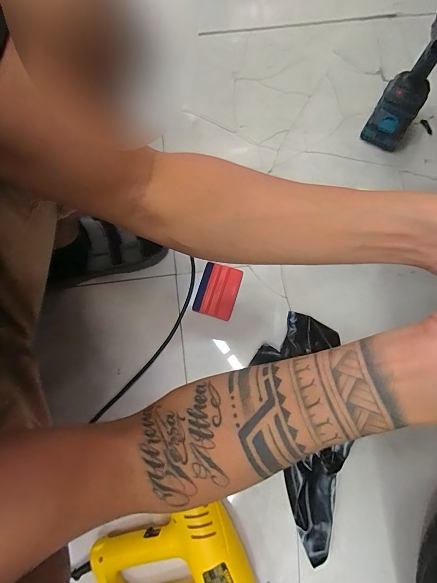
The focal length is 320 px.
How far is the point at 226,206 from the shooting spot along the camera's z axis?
243mm

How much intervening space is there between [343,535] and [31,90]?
673mm

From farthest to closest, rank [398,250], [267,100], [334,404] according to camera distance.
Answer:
1. [267,100]
2. [398,250]
3. [334,404]

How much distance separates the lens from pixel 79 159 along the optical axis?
0.216 meters

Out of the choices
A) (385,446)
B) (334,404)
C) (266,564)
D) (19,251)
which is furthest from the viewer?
(385,446)

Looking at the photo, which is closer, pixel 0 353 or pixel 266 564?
pixel 0 353

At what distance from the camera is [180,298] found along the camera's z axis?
0.597 m

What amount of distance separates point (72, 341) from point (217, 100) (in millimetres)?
623

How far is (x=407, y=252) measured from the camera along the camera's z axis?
21.9 centimetres

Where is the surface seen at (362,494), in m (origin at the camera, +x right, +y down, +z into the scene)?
(0.236, 0.333, 0.522)

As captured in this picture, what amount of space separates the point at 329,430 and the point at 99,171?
0.758 feet

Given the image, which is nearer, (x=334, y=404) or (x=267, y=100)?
(x=334, y=404)

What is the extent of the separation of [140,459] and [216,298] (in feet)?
1.267

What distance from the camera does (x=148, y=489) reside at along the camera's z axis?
21.5 centimetres

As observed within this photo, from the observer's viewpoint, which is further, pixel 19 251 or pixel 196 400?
pixel 19 251

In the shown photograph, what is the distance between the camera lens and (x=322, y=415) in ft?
0.629

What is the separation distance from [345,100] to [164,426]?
2.593 ft

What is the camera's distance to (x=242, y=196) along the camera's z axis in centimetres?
24.2

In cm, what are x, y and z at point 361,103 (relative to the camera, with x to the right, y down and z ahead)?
(31.8, -41.9, 70.7)

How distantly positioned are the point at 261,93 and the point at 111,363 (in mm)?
672

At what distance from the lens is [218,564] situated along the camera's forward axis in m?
0.417

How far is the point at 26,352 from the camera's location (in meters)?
0.397

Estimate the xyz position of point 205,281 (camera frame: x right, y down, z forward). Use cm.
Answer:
(-2.4, -1.9, 59.5)
